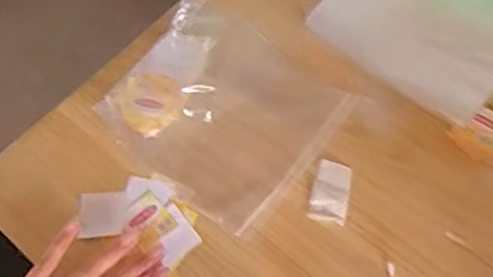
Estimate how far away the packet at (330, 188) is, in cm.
55.2
